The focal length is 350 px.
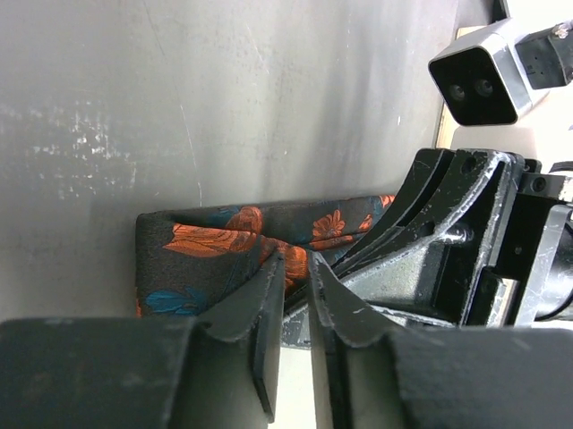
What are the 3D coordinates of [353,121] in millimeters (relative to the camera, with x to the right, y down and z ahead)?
(38, -58, 213)

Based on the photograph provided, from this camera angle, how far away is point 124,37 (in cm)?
9.6

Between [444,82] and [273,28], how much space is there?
9.7 centimetres

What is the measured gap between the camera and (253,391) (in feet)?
0.207

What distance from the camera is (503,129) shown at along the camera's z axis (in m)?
0.168

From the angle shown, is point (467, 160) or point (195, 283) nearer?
point (195, 283)

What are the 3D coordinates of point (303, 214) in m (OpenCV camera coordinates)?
(0.006, 0.000, 0.181)

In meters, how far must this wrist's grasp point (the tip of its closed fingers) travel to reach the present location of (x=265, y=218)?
0.023

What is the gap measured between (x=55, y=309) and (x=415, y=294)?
0.455ft

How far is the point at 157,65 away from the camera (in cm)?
10.5

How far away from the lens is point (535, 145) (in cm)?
15.5

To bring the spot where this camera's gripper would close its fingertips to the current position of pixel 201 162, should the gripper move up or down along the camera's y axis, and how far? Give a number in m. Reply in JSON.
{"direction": "up", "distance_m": 0.038}

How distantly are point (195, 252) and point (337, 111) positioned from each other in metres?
0.117

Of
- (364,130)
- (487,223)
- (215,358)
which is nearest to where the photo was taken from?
(215,358)

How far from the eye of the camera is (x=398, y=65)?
0.826 ft

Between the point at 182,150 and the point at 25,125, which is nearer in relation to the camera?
the point at 25,125

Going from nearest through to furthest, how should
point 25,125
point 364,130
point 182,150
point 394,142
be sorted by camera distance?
point 25,125, point 182,150, point 364,130, point 394,142

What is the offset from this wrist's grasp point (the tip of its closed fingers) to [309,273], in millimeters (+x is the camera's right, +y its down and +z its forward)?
(5, 0, -31)

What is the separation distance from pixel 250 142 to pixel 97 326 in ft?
0.387

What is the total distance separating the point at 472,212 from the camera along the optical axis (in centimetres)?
15.0

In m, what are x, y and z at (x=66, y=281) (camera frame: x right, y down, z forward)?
(-0.063, 0.018, 0.097)

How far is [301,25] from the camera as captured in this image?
0.155 metres

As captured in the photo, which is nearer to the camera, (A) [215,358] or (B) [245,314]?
(A) [215,358]

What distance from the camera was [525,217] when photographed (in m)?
0.145

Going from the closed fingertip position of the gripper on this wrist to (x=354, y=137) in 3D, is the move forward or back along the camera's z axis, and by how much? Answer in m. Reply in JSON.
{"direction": "forward", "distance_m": 0.069}

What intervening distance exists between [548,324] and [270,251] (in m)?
0.146

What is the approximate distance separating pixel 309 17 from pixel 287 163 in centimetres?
6.7
